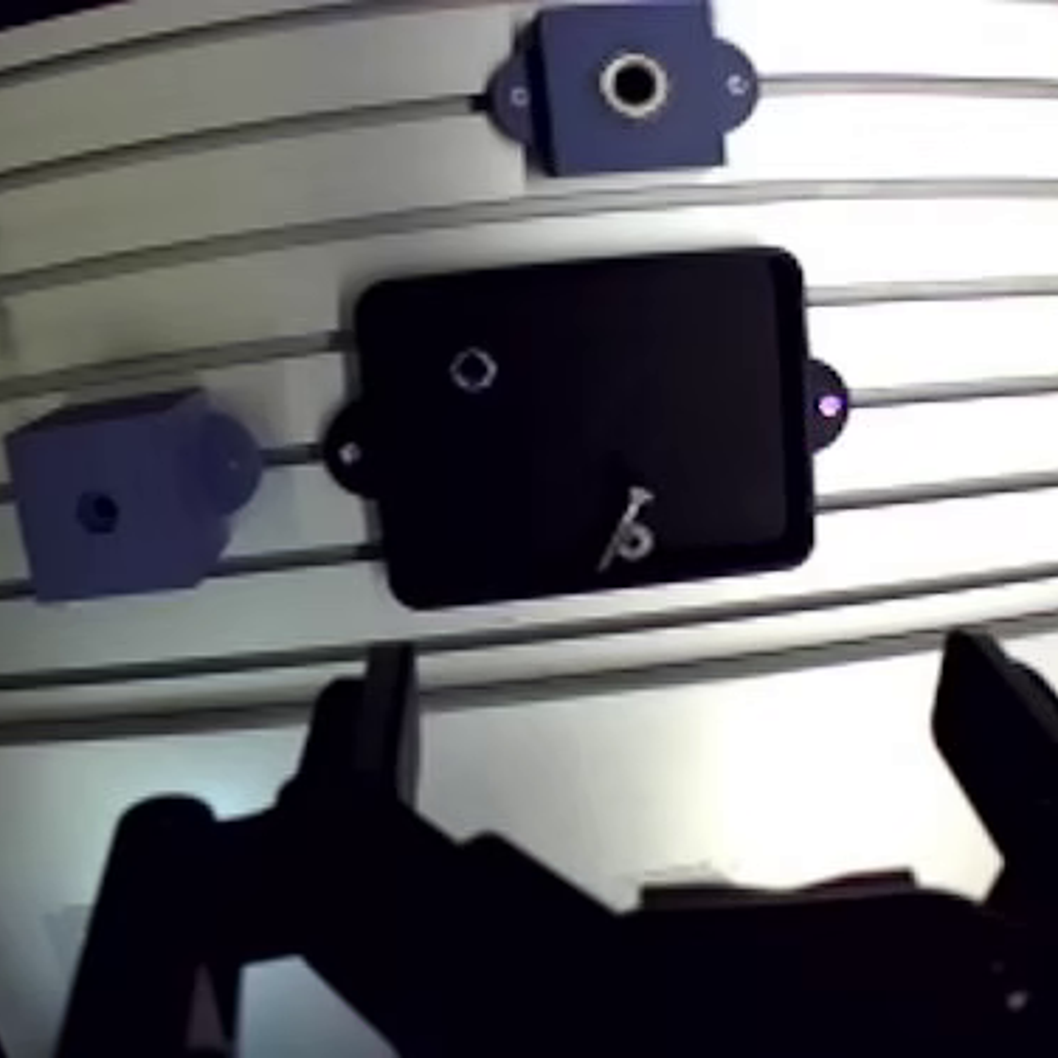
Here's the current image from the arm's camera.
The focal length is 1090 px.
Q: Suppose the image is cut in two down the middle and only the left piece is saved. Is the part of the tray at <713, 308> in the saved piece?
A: no
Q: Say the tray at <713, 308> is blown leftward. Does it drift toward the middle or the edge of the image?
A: the middle
